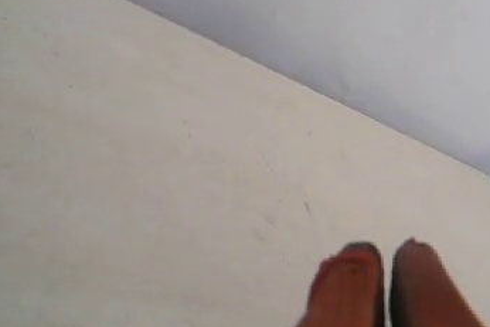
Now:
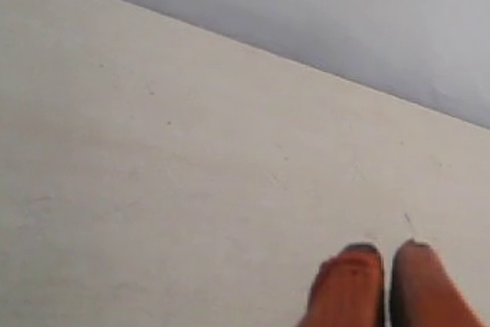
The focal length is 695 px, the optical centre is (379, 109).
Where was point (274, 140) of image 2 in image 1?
[180, 116]
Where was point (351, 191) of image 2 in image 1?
[255, 175]
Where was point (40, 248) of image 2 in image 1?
out of view
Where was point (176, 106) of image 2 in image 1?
[81, 71]
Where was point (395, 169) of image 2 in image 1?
[300, 157]
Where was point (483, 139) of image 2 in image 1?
[388, 138]
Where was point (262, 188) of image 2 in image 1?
[164, 163]
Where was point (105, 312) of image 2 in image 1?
out of view
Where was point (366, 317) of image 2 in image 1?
on the gripper
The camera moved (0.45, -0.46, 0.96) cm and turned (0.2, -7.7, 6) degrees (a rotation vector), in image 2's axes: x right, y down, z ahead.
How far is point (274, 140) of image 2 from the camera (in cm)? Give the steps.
Match in image 1: (180, 116)
Lens distortion: small
With the camera's turn undone = (180, 116) rotated by (-0.2, 7.7, -6) degrees = (280, 134)
Disparity in x = 280 - 274 = 6 px, too small to triangulate
Estimated depth: about 55.2 cm
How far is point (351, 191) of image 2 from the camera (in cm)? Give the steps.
Match in image 1: (255, 175)
Lens distortion: small
With the camera's turn undone = (255, 175) rotated by (-0.2, 7.7, -6) degrees = (357, 184)
Disparity in y = 184 - 191 = -7 px, too small to triangulate
Estimated depth: about 56.6 cm
